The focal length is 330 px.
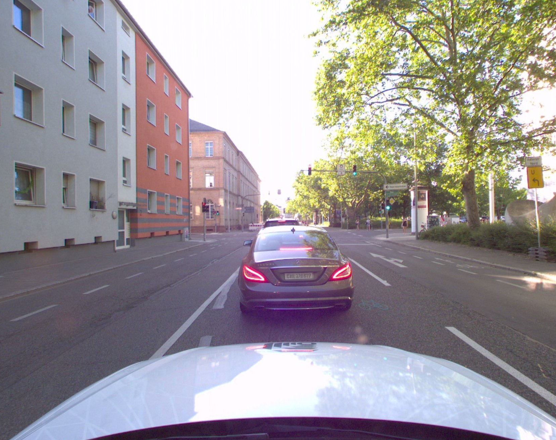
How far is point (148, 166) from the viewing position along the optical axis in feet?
65.4

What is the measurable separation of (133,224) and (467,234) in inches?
701

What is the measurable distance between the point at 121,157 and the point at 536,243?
18.6m

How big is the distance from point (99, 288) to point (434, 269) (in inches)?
372

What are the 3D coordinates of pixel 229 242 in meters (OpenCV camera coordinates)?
(-3.55, 1.65, 24.24)

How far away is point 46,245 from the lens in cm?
1163

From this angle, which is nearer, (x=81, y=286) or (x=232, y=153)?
(x=81, y=286)

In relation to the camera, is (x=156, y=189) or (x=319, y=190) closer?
(x=156, y=189)

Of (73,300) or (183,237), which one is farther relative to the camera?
(183,237)

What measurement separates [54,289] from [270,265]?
6.72 meters

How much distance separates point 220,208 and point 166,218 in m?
22.2

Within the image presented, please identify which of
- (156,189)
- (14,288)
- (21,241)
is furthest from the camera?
(156,189)

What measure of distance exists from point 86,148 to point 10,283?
7.10m

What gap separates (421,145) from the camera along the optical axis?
2133 cm

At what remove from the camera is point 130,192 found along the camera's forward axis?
702 inches

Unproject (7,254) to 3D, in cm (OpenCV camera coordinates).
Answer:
(-834, 104, 1028)

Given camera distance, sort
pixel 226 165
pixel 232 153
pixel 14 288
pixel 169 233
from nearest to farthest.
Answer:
1. pixel 14 288
2. pixel 169 233
3. pixel 226 165
4. pixel 232 153

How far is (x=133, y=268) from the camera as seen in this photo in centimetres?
1186

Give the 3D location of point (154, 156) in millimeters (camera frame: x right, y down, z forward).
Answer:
(-7923, -3979, 21089)

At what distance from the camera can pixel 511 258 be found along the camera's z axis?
1160 centimetres

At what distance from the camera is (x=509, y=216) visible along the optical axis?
13.8 meters

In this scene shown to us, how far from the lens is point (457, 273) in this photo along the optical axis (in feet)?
30.0

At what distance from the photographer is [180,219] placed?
25.5 metres
